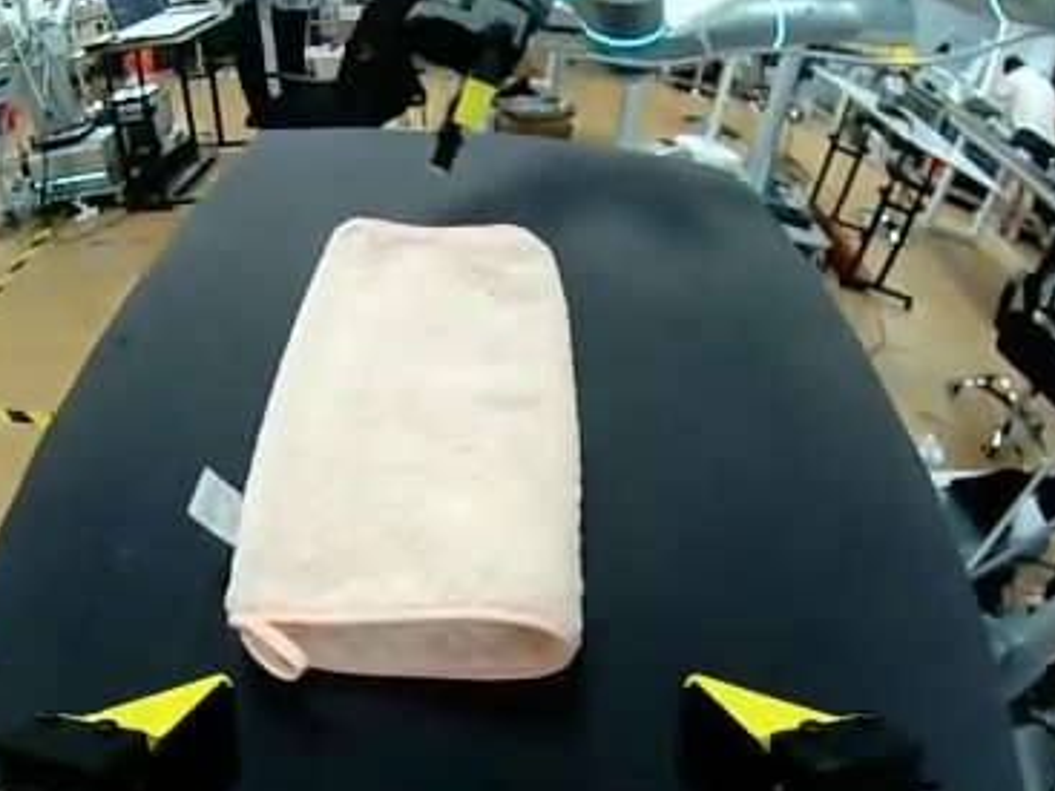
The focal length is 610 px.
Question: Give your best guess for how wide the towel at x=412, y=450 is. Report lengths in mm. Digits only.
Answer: 175

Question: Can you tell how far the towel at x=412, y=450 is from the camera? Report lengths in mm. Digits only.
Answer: 320

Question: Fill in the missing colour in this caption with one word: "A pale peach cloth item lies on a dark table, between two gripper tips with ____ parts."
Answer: Yellow

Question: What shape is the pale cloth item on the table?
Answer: It is roughly a rectangle with rounded corners.

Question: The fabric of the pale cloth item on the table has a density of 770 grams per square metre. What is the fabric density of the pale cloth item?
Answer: Its fabric density is 770 grams per square metre.

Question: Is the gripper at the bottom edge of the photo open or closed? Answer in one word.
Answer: Open

